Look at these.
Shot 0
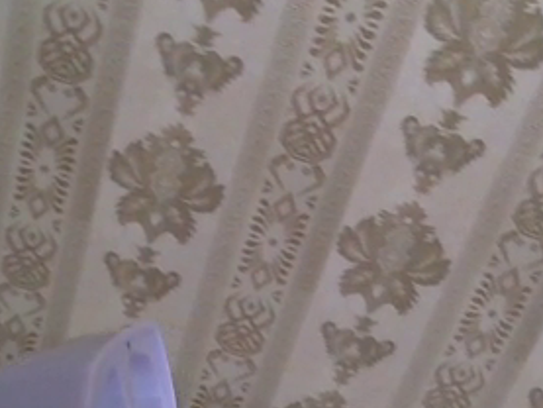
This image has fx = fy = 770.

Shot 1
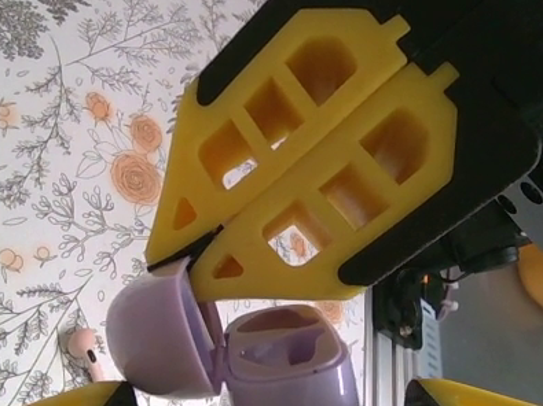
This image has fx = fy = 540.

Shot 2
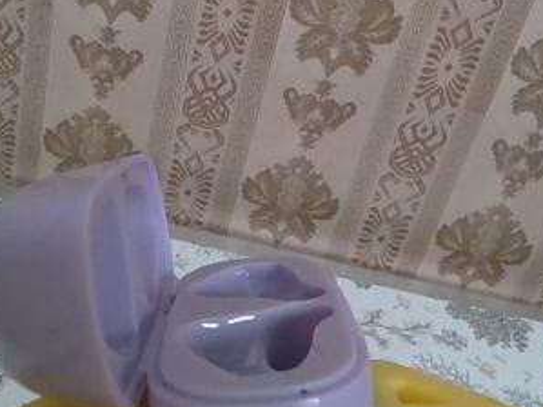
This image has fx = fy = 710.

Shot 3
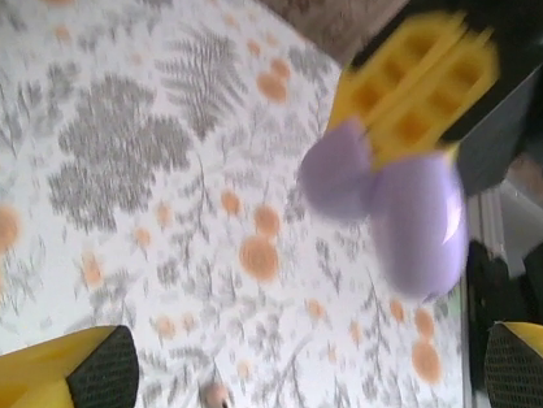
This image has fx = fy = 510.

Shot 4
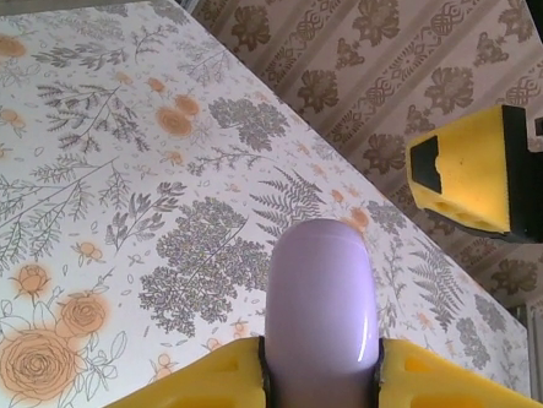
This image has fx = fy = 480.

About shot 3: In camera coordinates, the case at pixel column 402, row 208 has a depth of 12.8 cm.
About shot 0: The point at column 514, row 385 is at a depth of 47.9 cm.
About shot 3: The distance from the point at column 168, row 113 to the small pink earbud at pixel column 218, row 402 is 24.7 cm.
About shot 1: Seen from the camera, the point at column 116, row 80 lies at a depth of 38.7 cm.
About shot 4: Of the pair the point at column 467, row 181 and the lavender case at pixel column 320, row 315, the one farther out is the point at column 467, row 181.
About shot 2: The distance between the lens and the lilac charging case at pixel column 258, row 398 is 5.6 cm.
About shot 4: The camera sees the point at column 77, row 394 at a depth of 29.4 cm.
